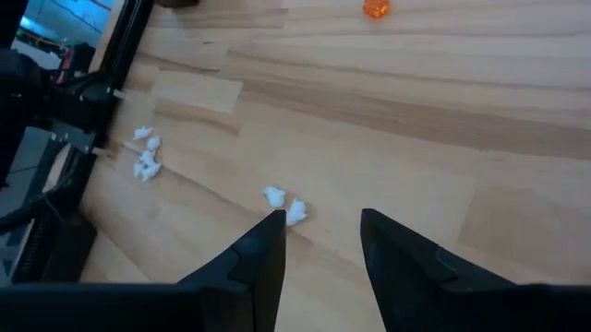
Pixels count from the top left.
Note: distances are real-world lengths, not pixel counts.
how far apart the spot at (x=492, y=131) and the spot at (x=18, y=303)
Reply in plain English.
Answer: About 24.5 centimeters apart.
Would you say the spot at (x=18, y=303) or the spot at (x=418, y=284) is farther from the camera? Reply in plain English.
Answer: My answer is the spot at (x=418, y=284).
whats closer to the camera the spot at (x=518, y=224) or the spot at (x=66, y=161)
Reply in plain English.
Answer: It's the spot at (x=518, y=224).
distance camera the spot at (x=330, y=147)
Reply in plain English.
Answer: Somewhere near 27.7 centimeters.
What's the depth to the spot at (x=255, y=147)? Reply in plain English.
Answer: Estimated at 32.9 centimeters.
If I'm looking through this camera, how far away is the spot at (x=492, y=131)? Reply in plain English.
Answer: Roughly 20.8 centimeters.
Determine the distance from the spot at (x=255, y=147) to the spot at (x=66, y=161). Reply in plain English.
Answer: The distance is about 44.7 centimeters.
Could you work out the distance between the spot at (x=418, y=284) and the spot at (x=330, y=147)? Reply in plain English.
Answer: ~21.5 centimeters
